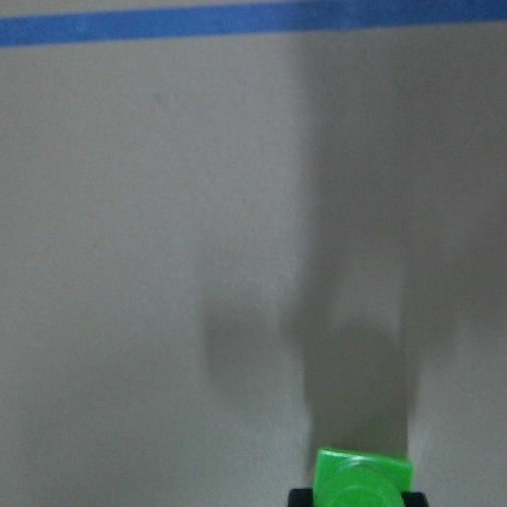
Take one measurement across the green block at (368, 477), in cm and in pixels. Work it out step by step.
True size ≈ 3.5 cm
Edge pixels: (315, 477), (411, 477)
Apparent size = 411 - 315 = 96 px
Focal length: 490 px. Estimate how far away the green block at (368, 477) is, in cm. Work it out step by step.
Depth = focal length × true size / apparent size = 490 × 3.5 / 96 = 17.9 cm
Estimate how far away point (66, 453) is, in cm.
19.7
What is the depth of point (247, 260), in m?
0.184
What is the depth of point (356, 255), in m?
0.182
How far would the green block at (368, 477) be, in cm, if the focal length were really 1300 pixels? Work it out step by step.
Depth = focal length × true size / apparent size = 1300 × 3.5 / 96 = 47.4 cm
